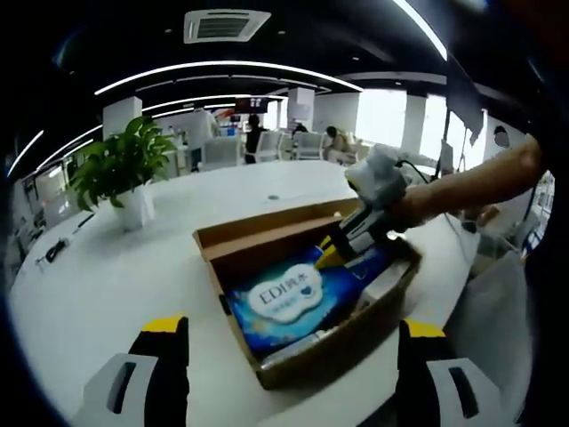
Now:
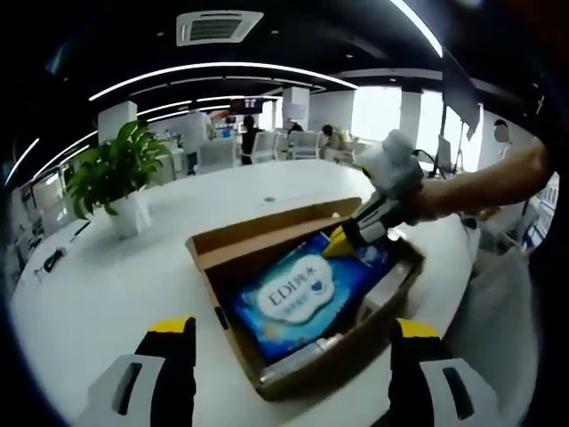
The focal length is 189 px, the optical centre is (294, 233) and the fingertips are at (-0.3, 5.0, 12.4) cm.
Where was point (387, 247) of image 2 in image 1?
[384, 248]
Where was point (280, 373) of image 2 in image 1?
[280, 357]
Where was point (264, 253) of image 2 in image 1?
[267, 249]
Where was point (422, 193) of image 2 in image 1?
[407, 199]
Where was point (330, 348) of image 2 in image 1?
[326, 337]
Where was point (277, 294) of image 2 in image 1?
[268, 294]
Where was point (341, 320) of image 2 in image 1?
[329, 322]
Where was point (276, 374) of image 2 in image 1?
[276, 359]
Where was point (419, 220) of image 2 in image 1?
[407, 227]
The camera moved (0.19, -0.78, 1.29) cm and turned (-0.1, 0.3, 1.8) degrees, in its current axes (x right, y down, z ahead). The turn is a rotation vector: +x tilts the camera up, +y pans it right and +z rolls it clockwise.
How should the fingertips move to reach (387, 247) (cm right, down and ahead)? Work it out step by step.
Match in image 1: (384, 248)
Lens distortion: small
Without the rotation = (384, 248) rotated by (0.1, -0.3, -1.8) degrees = (383, 245)
Disparity in x = 383 - 387 = -4 px, too small to triangulate
Depth ≈ 28.7 cm
Right of the camera ≈ 15.5 cm
Down from the camera ≈ 2.3 cm
Offset = (right, down, depth) - fingertips = (15.5, 2.3, 28.7) - (-0.3, 5.0, 12.4) = (15.8, -2.7, 16.3) cm
Between the fingers? no
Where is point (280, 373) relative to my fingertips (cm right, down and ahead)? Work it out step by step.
Match in image 1: (280, 357)
Lens distortion: too large to triangulate
Depth ≈ 15.9 cm
Right of the camera ≈ -1.5 cm
Down from the camera ≈ 14.7 cm
Offset = (right, down, depth) - fingertips = (-1.5, 14.7, 15.9) - (-0.3, 5.0, 12.4) = (-1.2, 9.7, 3.5) cm
Between the fingers? no
